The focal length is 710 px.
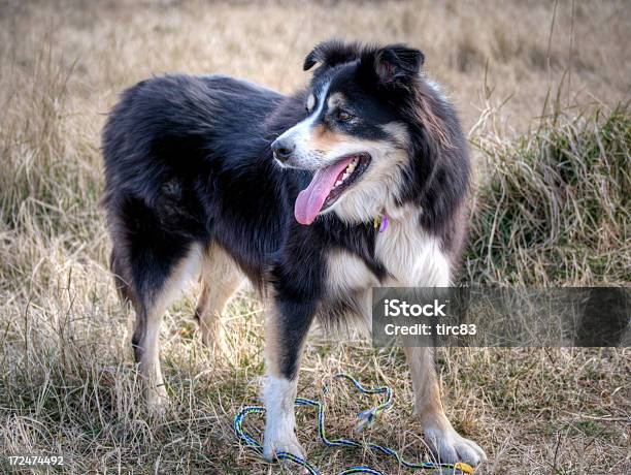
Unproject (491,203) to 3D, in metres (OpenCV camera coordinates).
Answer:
(1.12, -0.21, 4.48)

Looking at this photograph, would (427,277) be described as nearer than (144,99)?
Yes

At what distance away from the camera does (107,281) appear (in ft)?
14.5

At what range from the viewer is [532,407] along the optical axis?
3547mm

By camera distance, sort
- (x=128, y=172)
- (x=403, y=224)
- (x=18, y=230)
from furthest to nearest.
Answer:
(x=18, y=230) > (x=128, y=172) > (x=403, y=224)

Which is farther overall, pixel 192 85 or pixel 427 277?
pixel 192 85

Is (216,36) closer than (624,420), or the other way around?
(624,420)

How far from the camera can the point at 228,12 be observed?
10.9 metres

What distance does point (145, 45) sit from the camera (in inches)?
329

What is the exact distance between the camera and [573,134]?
4.52 m

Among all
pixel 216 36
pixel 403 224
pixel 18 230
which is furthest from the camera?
pixel 216 36

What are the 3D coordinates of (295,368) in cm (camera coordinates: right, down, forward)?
(-9, 59, 317)

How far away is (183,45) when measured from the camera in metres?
8.68

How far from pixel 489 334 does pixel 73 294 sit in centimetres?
238

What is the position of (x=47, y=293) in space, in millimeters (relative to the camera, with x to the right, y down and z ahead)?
(-1590, 334, 4191)

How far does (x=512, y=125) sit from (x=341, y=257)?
311cm

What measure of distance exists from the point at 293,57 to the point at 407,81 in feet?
19.3

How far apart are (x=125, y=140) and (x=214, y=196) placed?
2.09ft

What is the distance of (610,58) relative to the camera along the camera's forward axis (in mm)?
7391

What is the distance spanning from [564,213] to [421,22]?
227 inches

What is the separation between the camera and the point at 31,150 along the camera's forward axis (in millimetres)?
5203

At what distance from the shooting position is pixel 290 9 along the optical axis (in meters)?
11.1

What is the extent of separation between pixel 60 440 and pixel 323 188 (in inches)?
63.7
